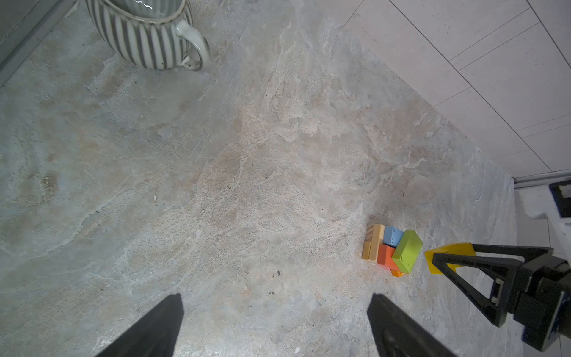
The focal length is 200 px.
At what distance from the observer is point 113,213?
0.22 metres

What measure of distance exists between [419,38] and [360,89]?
0.17m

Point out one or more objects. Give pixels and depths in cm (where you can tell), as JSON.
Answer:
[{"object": "grey ribbed mug", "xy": [145, 33], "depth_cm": 20.3}, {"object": "arch", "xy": [448, 248]}]

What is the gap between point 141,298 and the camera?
0.726 ft

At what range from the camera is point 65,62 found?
0.23m

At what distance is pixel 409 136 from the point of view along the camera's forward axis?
1.546ft

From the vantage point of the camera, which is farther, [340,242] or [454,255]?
[340,242]

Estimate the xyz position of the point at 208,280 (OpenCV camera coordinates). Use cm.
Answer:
(-8.5, 10.5, 25.2)

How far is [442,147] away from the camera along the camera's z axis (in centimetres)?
52.4

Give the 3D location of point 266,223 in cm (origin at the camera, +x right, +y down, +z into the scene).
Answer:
(-1.4, 4.6, 29.4)

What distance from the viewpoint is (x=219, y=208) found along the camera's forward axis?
27.0 cm

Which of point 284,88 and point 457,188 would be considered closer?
point 284,88

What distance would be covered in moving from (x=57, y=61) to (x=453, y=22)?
2.110 ft

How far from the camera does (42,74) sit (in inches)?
8.51

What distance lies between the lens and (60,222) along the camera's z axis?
20.4cm

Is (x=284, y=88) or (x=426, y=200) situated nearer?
(x=284, y=88)

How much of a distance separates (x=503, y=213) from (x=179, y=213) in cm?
88.2
